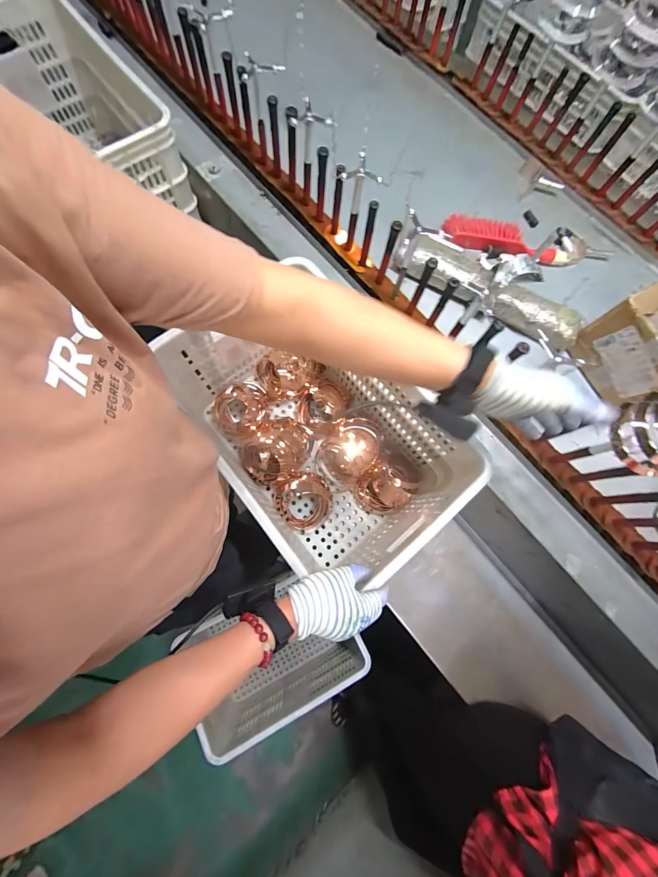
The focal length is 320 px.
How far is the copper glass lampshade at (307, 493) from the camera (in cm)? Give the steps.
Edges: (302, 471), (302, 532)
True span ≈ 13.7 cm
Span in pixels = 532 - 471 = 61 px
Distance from the camera = focal length * true span / span in pixels = 320 * 13.7 / 61 = 71.9 cm
